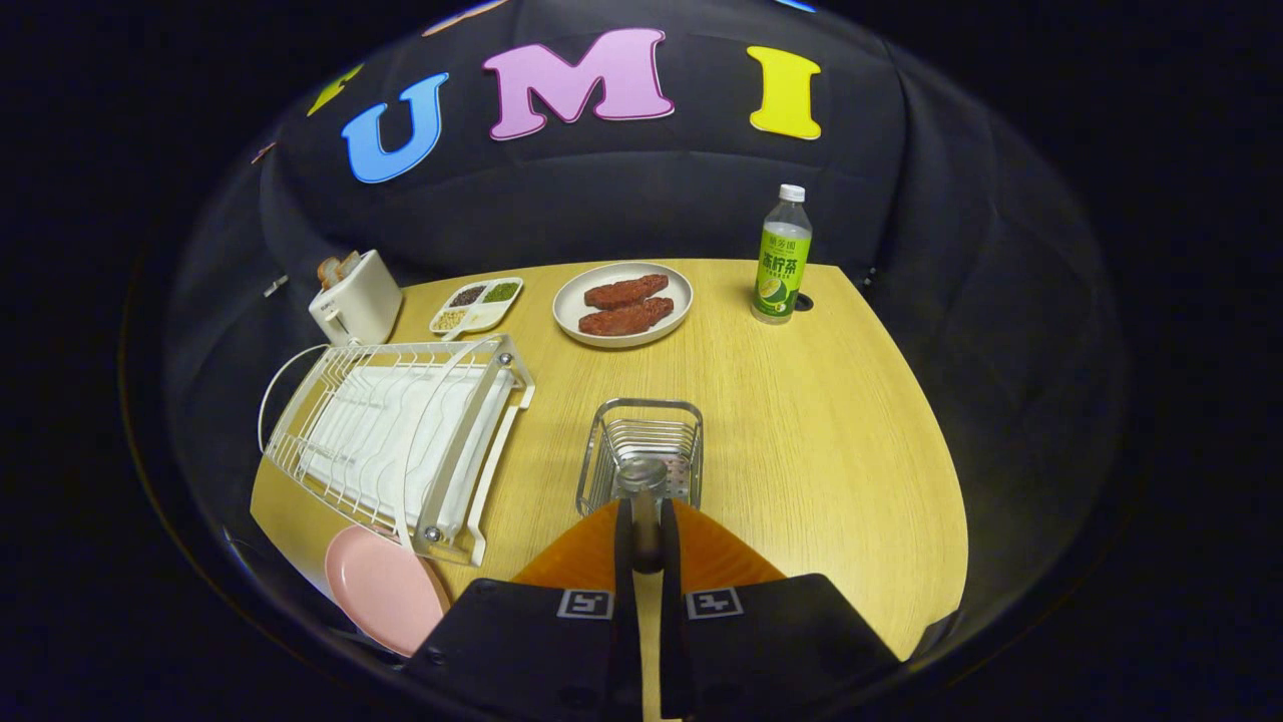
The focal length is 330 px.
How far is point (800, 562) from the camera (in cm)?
20.1
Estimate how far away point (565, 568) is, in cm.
8.3
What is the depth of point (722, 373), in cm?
36.0
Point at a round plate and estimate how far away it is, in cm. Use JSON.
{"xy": [572, 309], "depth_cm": 46.0}
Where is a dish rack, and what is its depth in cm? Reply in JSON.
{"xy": [389, 434], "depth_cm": 31.3}
